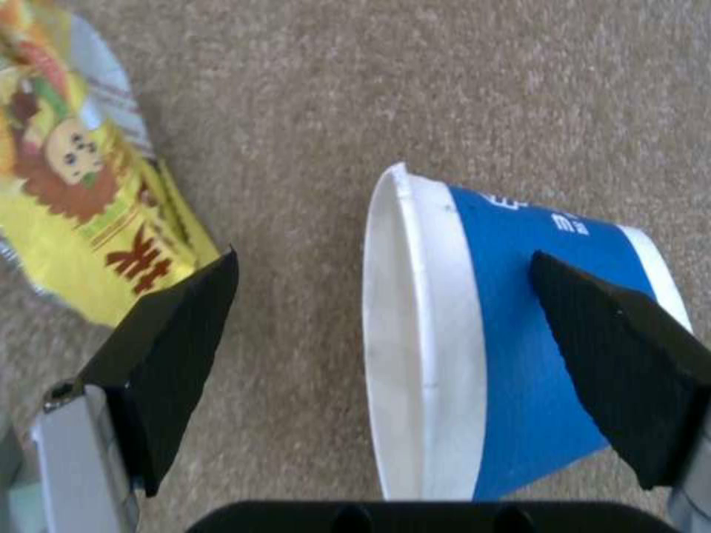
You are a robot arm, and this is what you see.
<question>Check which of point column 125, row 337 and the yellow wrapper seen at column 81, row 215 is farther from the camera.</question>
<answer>The yellow wrapper seen at column 81, row 215 is the farther one.</answer>
